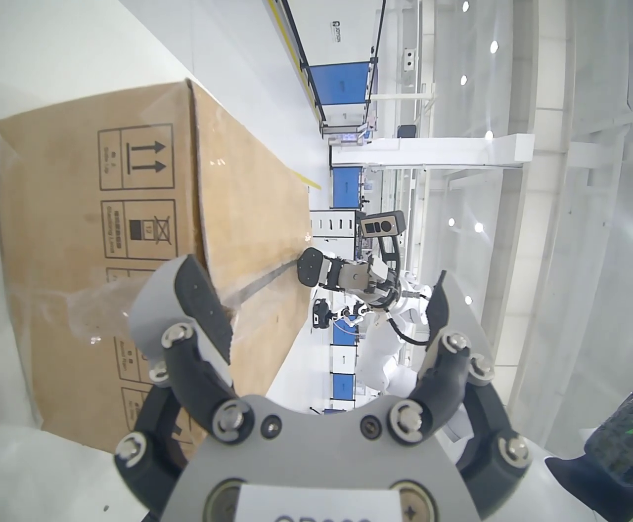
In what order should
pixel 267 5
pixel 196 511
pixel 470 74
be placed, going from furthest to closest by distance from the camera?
pixel 470 74 > pixel 267 5 > pixel 196 511

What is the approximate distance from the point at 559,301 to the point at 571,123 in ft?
10.94

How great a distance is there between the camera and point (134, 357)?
13.7 cm

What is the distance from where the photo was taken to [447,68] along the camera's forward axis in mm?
5139

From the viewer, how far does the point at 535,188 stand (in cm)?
439.8

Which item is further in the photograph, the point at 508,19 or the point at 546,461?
the point at 508,19

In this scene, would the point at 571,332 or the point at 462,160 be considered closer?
the point at 571,332

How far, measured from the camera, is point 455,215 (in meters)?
6.40

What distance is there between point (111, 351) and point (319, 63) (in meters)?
4.22

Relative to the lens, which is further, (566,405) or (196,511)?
(566,405)

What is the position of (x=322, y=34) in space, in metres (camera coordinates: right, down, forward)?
(-0.013, -2.724, 2.700)

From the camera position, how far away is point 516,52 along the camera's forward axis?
13.350ft

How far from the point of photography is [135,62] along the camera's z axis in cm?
24.2

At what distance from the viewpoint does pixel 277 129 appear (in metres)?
2.51

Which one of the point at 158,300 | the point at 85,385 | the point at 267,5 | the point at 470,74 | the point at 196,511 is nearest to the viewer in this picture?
the point at 196,511

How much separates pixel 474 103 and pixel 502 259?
3561 millimetres

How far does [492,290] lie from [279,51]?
622.6cm

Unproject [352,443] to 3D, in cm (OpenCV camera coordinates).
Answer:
(0.7, 4.4, 5.6)

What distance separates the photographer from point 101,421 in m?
0.15

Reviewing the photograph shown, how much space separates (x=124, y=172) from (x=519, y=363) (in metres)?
7.20

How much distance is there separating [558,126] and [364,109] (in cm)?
370.0

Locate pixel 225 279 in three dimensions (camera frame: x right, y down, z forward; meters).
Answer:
(-0.062, 0.011, 0.150)

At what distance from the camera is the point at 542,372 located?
4.56 m
